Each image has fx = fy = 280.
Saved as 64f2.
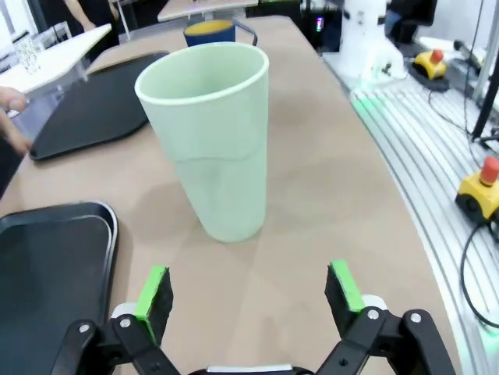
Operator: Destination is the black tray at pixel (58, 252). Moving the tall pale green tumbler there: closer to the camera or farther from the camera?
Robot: farther
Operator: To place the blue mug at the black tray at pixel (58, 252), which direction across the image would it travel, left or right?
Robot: left
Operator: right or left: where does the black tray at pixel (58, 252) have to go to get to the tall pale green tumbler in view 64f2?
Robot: right
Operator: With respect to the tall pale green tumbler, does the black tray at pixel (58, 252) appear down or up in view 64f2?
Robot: down
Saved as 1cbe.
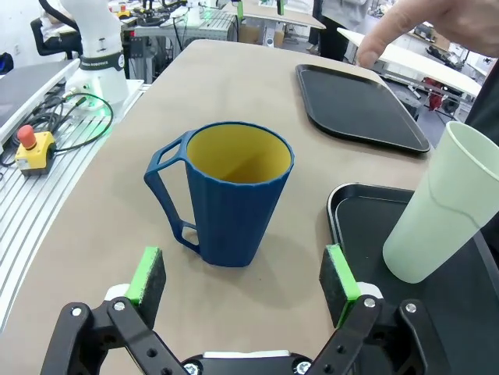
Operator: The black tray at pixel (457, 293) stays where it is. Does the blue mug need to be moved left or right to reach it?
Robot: right
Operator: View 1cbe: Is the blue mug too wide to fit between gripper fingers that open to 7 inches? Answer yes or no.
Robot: No
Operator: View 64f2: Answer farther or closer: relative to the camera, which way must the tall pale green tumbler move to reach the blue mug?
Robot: farther
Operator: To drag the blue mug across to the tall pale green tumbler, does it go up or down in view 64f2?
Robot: down
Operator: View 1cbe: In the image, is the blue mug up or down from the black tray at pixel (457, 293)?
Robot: up
